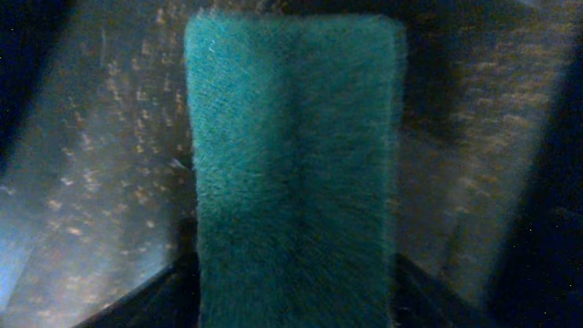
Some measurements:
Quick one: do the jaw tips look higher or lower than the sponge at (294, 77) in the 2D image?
lower
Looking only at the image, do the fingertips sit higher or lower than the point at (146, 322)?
higher
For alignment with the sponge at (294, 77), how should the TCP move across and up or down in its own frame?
0.1 cm to the right, 5.9 cm up
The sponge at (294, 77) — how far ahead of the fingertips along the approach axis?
0.7 cm
